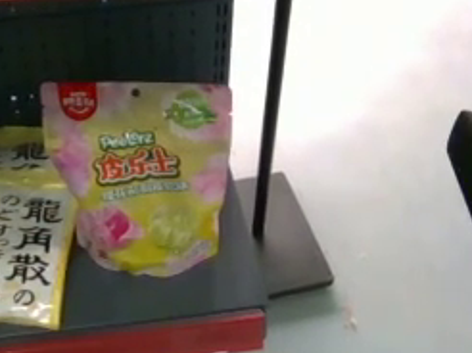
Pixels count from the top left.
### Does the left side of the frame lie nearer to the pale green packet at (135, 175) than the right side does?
Yes.

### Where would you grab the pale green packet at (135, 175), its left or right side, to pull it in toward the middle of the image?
Right.

